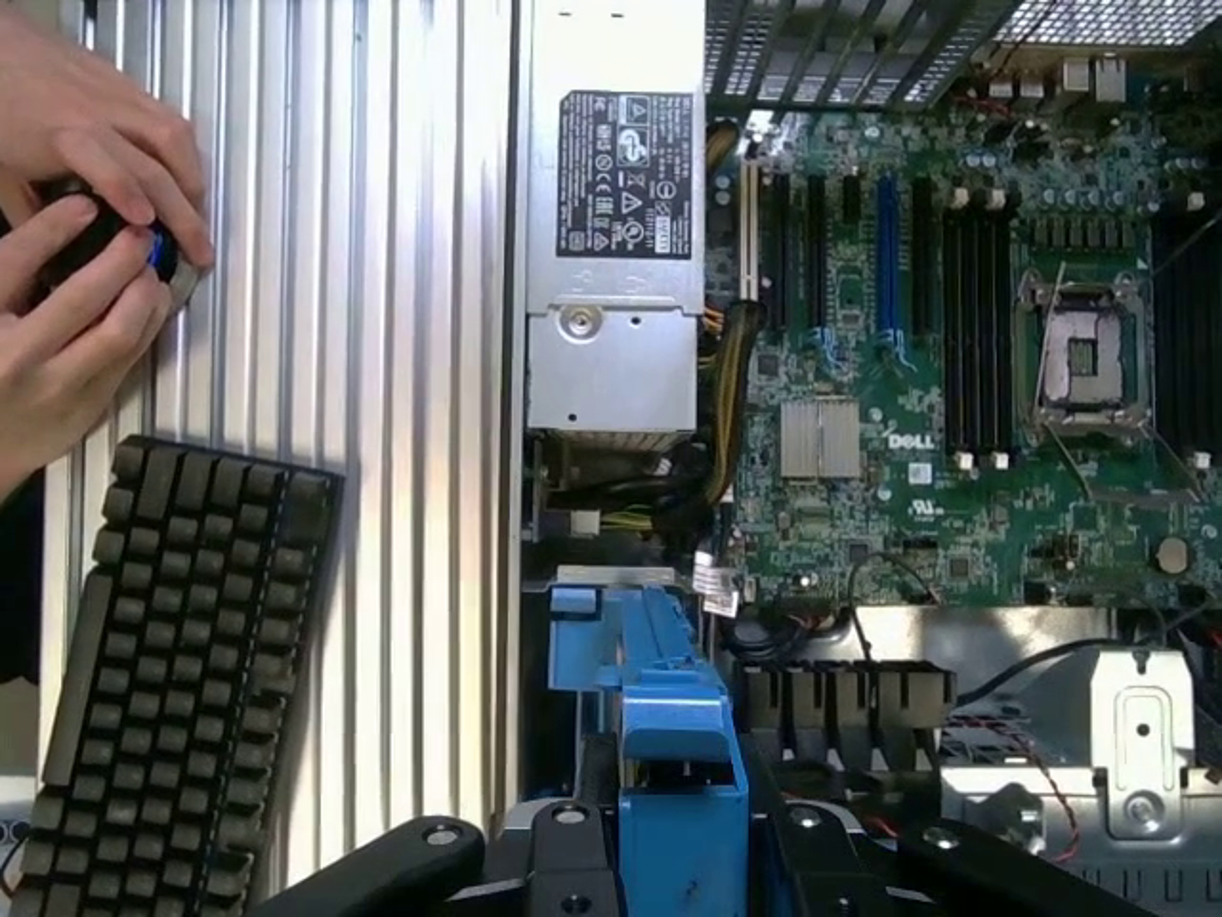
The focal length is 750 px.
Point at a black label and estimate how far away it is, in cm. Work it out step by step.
Location: (625, 142)
Endpoints: (623, 256), (627, 94)
Size in the image = √((627 − 623)² + (256 − 94)²) = 162 px
Actual size ≈ 6.2 cm
Distance from the camera = focal length × actual size ÷ size in the image = 750 × 6.2 ÷ 162 = 28.7 cm
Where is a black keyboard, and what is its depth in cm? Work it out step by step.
Location: (214, 543)
Endpoints: (66, 671), (282, 720)
Size in the image = √((282 − 66)² + (720 − 671)²) = 221 px
Actual size ≈ 11.7 cm
Distance from the camera = focal length × actual size ÷ size in the image = 750 × 11.7 ÷ 221 = 39.7 cm
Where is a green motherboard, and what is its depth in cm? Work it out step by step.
Location: (961, 266)
Endpoints: (965, 106), (965, 602)
Size in the image = 602 − 106 = 496 px
Actual size ≈ 28.5 cm
Distance from the camera = focal length × actual size ÷ size in the image = 750 × 28.5 ÷ 496 = 43.1 cm
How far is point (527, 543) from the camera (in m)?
0.299
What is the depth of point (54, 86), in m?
0.398
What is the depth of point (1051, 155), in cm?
43.0
